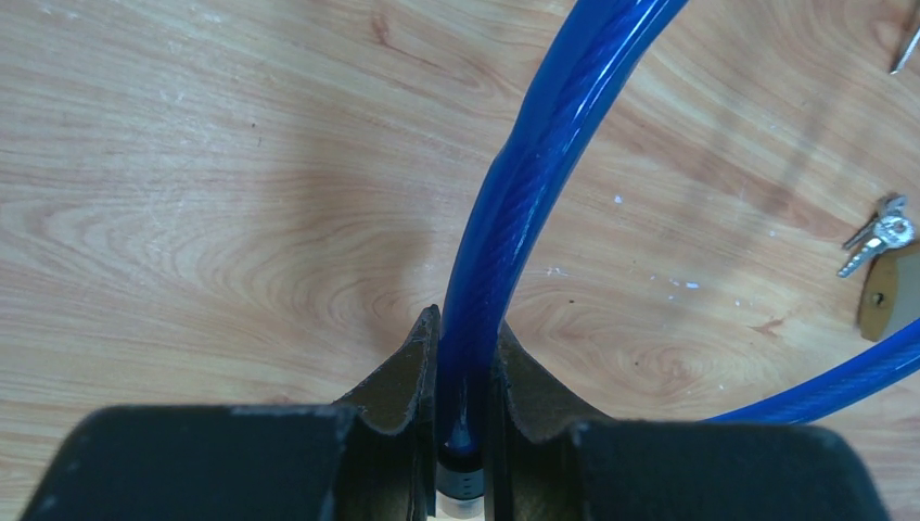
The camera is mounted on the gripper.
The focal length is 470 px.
By my estimate, the small silver key seen at (x=890, y=228) is 0.27 m from the camera.
The lateral correction needed for the small silver key seen at (x=890, y=228) is to the right.
